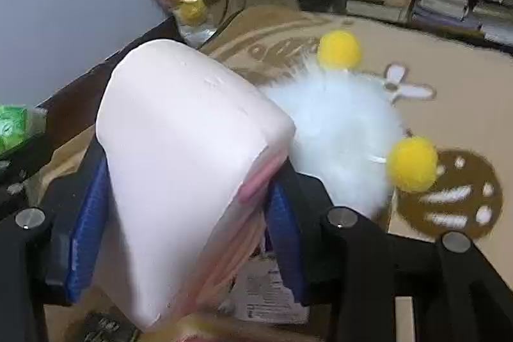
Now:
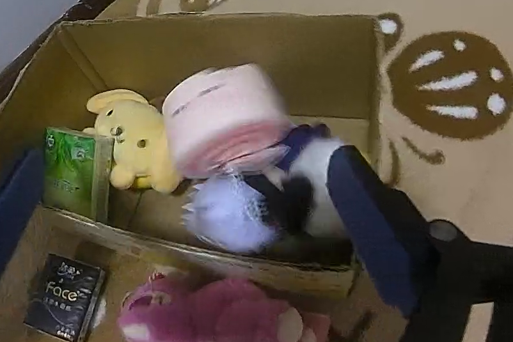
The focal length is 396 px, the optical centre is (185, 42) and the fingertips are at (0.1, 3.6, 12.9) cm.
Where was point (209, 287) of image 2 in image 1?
out of view
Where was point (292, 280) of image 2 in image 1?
out of view
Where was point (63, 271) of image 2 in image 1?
[102, 325]
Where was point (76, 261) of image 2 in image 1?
[114, 319]
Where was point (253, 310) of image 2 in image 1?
out of view
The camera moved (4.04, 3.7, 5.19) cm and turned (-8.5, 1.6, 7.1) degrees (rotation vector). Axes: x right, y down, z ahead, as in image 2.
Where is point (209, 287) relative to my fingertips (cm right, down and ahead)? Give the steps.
Match in image 1: out of view, so can't triangulate
Depth ~ 18.0 cm
Right of the camera ~ 1.3 cm
Down from the camera ~ 13.0 cm
Offset = (right, down, depth) - fingertips = (1.3, 13.0, 18.0) - (0.1, 3.6, 12.9) = (1.2, 9.4, 5.1) cm
Between the fingers? no
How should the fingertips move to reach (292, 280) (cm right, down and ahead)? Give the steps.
Match in image 1: out of view, so can't triangulate
Depth ~ 16.3 cm
Right of the camera ~ 5.2 cm
Down from the camera ~ 11.6 cm
Offset = (right, down, depth) - fingertips = (5.2, 11.6, 16.3) - (0.1, 3.6, 12.9) = (5.1, 8.0, 3.4) cm
Between the fingers? no
